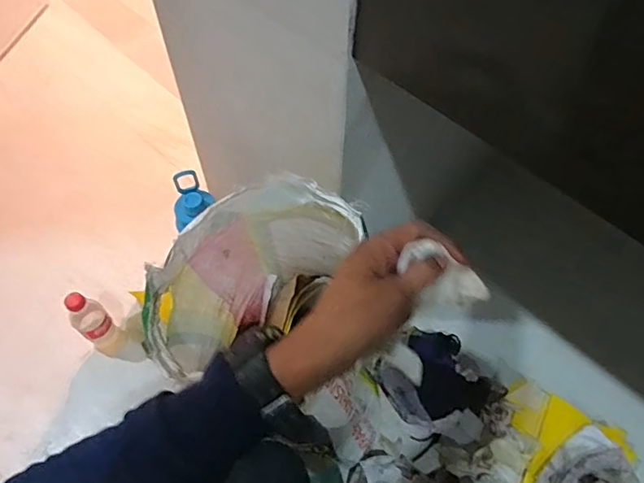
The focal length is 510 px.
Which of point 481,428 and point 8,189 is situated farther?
point 8,189

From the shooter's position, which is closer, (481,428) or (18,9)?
(481,428)

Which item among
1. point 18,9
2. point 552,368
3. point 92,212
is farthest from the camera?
point 18,9

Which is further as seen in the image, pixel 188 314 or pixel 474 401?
pixel 474 401

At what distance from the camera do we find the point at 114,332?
3.125 feet

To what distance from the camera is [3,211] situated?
1.135 metres

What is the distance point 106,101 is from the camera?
4.220 ft

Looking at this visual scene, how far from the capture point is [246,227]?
684 millimetres

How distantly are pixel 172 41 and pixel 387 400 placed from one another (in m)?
0.701

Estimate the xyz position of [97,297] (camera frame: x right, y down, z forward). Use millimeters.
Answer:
(-446, 111, 1022)

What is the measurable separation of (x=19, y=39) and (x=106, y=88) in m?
0.369

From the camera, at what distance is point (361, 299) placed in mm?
355

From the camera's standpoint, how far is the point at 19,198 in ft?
3.784

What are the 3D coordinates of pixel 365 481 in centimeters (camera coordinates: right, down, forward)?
(6.8, 37.8, 80.8)

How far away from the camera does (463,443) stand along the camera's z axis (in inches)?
34.91

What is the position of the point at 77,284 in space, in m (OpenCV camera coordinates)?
(-0.496, 0.087, 1.042)

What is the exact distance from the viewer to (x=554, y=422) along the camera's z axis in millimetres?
862

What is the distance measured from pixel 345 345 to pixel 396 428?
0.607 m

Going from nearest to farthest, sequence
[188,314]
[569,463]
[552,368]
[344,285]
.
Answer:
[344,285] → [188,314] → [569,463] → [552,368]

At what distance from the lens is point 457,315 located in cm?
101.0

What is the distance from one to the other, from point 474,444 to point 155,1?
0.879 metres

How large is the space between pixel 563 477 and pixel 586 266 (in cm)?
37.0

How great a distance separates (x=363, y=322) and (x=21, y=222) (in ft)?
3.369
